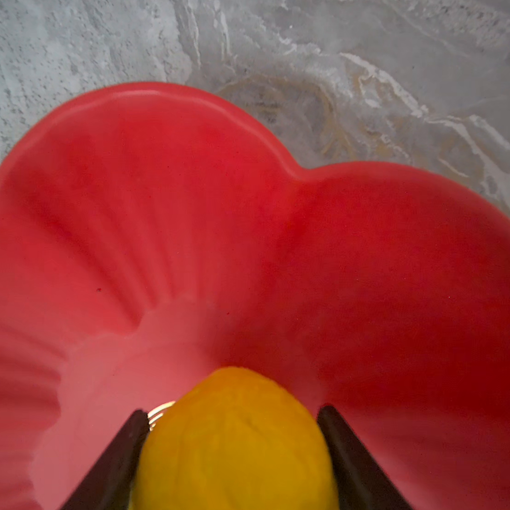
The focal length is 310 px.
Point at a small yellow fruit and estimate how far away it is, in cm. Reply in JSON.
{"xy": [233, 468], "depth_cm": 6.7}
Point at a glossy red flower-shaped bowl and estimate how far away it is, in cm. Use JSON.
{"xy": [33, 305], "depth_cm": 11.8}
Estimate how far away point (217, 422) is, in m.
0.074
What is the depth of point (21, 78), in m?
0.140
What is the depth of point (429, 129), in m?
0.126
